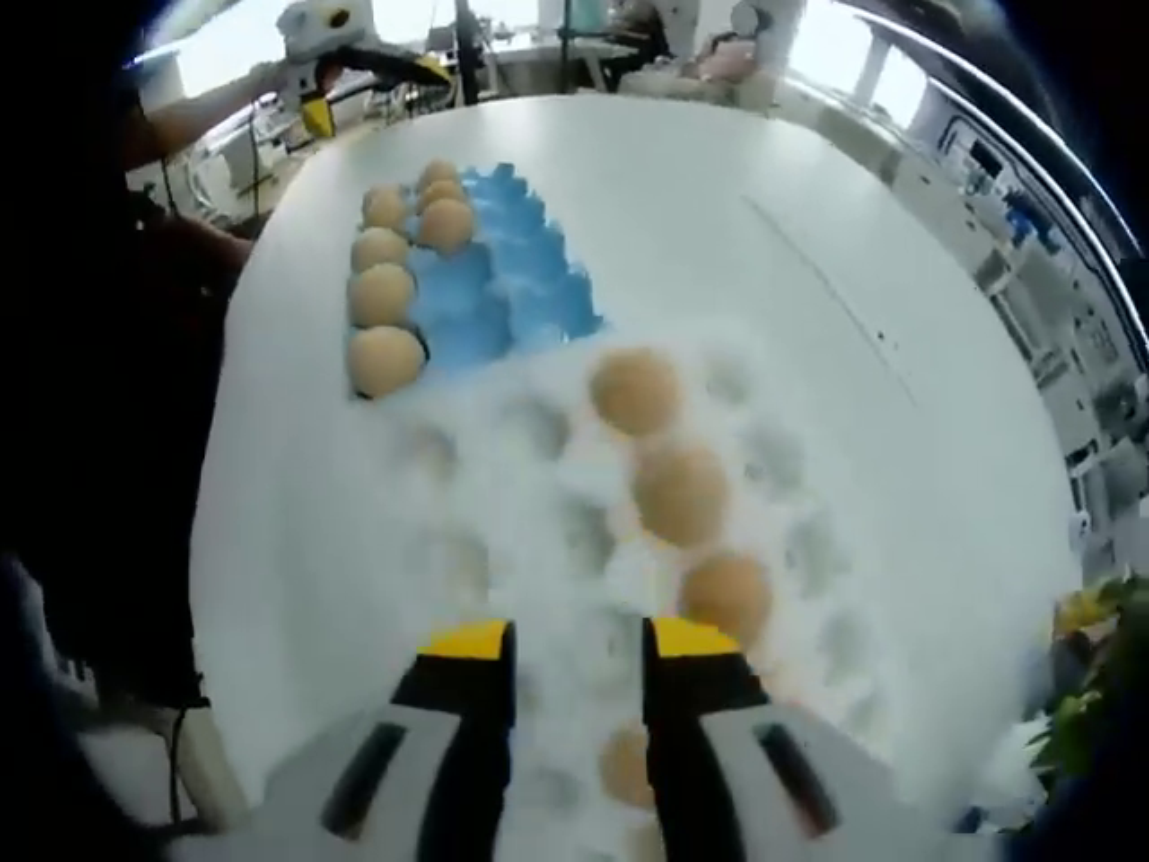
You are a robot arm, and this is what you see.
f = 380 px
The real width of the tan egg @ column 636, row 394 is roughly 3.8 centimeters.
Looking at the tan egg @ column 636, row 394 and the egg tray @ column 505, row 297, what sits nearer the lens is the tan egg.
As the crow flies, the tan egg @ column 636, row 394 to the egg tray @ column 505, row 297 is 9.3 centimeters.
